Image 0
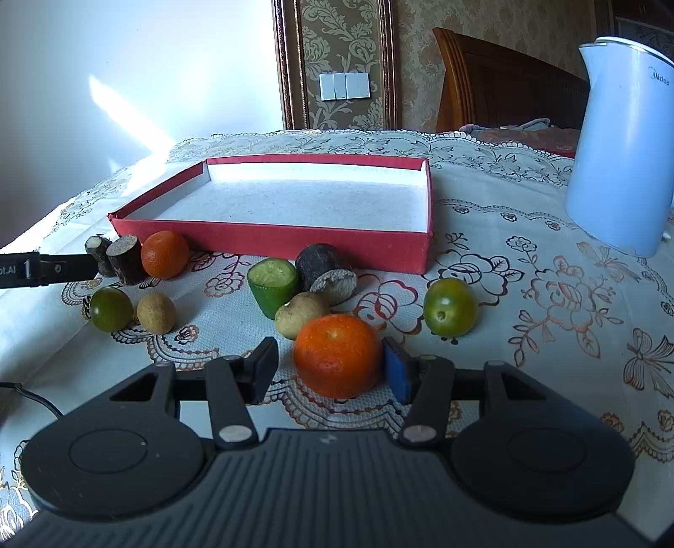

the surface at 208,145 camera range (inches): 26.9
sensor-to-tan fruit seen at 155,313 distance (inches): 7.0
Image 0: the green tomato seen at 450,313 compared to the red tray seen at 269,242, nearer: green tomato
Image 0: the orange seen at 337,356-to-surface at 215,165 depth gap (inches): 11.4
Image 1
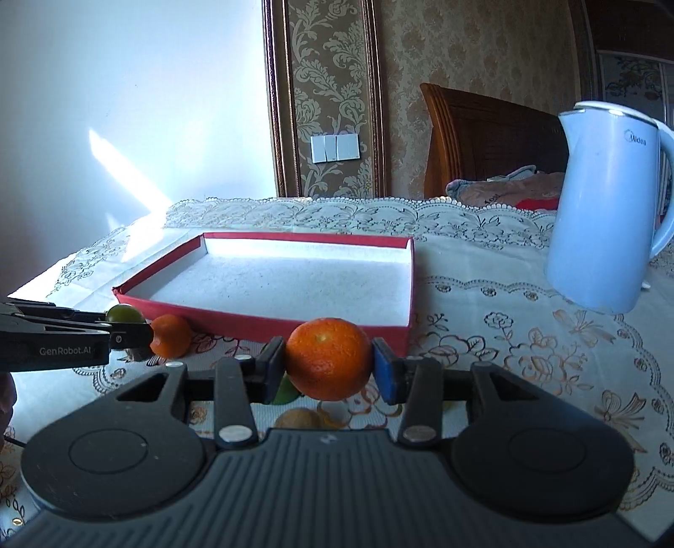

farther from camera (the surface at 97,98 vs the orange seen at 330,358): surface at 97,98
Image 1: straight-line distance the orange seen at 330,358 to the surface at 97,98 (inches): 42.6
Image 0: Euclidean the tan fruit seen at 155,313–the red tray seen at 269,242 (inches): 4.0
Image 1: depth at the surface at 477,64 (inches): 46.1
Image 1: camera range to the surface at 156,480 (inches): 1.5
